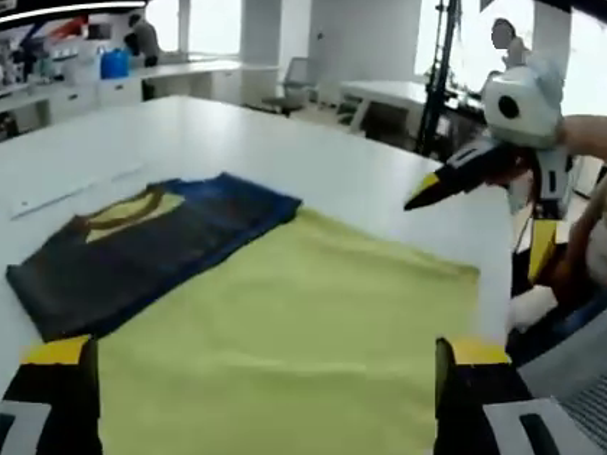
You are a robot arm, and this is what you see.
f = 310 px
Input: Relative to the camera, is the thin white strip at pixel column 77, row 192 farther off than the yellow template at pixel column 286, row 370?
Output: Yes.
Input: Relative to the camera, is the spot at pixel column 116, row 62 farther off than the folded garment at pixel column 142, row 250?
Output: Yes.
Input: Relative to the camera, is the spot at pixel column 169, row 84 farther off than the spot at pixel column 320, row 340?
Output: Yes.
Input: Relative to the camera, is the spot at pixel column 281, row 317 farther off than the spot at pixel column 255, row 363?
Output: Yes.
